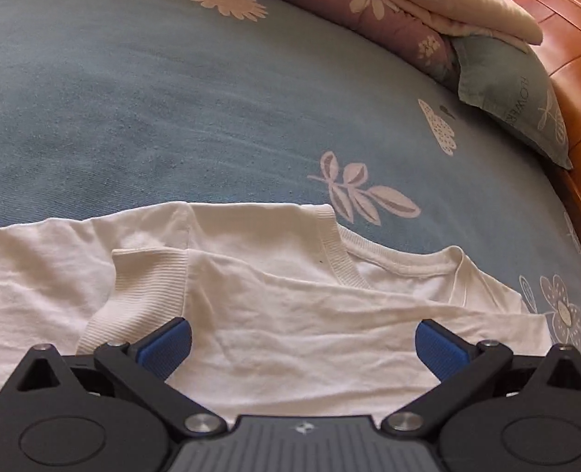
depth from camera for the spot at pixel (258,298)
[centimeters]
That's 20.7 centimeters.
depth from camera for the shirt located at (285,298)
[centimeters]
That's 21.5 centimeters.
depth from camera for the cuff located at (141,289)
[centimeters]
That's 16.6 centimeters.
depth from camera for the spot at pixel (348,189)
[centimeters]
That's 30.3 centimeters.
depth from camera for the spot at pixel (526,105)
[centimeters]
That's 59.7 centimeters.
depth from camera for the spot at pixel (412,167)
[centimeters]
That's 38.0 centimeters.
